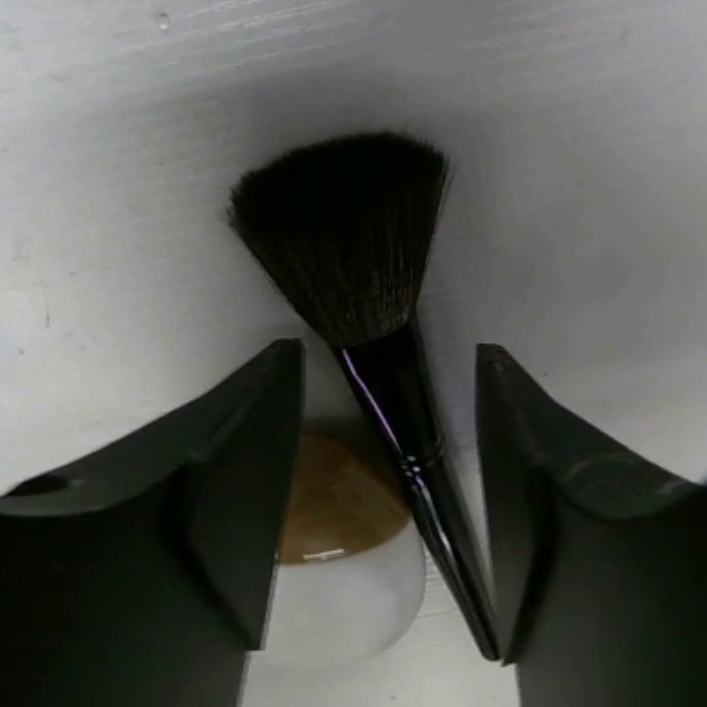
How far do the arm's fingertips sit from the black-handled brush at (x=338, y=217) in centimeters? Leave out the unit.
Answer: 3.7
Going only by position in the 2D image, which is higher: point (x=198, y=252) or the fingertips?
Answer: point (x=198, y=252)
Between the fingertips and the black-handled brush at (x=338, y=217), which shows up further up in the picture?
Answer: the black-handled brush at (x=338, y=217)
